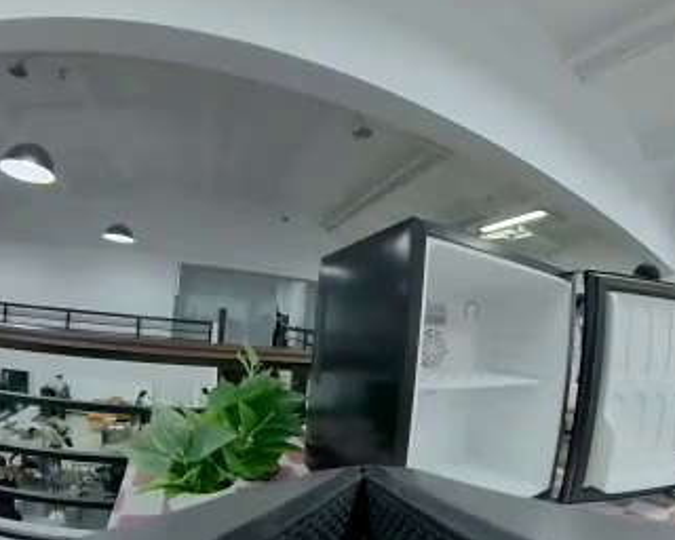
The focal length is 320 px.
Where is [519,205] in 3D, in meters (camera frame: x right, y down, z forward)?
(2.573, -0.976, 4.142)

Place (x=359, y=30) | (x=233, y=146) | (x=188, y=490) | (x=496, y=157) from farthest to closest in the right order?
(x=233, y=146) → (x=496, y=157) → (x=359, y=30) → (x=188, y=490)

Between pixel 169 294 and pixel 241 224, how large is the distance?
183.1 cm

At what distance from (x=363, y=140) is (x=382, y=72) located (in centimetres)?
187.3

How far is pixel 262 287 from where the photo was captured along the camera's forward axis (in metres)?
6.03

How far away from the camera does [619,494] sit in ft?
1.23

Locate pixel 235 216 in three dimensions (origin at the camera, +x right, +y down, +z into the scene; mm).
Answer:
(-1678, -901, 5187)

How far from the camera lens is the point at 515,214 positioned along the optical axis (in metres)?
4.18

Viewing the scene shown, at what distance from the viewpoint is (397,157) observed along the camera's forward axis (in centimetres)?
348.0

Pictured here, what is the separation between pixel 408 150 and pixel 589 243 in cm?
318.5

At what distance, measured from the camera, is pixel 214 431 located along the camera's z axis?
365 millimetres

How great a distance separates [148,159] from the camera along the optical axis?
359.2cm

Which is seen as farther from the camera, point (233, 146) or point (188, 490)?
point (233, 146)

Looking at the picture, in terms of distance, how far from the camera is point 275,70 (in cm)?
131.0

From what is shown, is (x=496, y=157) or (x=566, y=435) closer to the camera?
(x=566, y=435)

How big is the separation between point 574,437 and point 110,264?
633.2cm

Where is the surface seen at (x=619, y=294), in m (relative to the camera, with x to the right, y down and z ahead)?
(0.540, 0.032, 0.485)

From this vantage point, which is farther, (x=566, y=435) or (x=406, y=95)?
(x=406, y=95)

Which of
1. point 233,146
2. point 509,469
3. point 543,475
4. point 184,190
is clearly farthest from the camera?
point 184,190

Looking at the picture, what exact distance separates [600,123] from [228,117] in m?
3.49

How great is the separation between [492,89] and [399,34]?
26.28 inches

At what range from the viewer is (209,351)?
3.307 feet

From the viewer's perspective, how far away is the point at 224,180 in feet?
13.66
